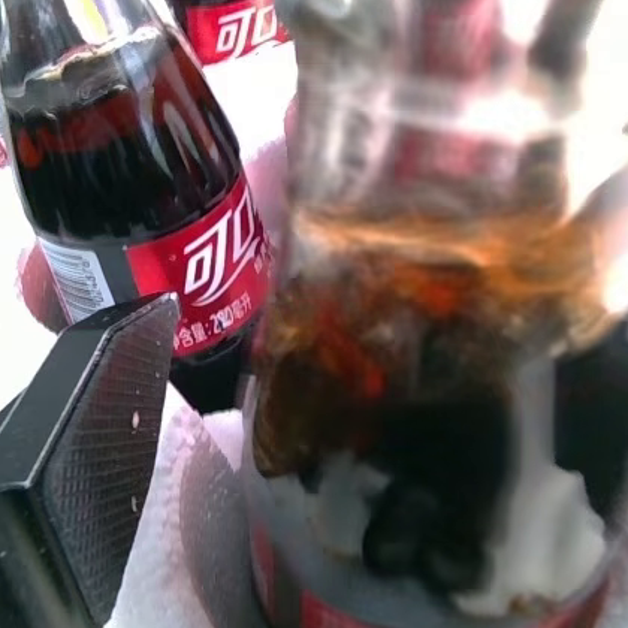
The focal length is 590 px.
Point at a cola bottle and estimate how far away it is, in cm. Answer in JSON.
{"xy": [138, 202], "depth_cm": 12.0}
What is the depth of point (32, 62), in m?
0.11
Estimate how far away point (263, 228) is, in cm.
15.3
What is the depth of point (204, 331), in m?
0.14
